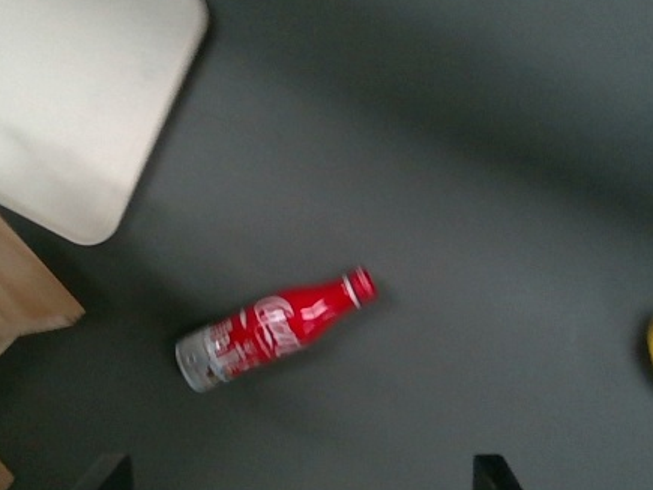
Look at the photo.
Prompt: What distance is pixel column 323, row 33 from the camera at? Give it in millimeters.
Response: 541 mm.

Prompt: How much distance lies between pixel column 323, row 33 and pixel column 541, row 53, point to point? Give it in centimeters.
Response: 19.6 cm.

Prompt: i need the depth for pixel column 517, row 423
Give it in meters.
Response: 0.526 m.

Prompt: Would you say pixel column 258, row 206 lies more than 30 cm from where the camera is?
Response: Yep.

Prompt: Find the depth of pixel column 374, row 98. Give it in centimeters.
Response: 53.6 cm.

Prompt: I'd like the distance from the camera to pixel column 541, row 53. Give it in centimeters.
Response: 51.5 cm.

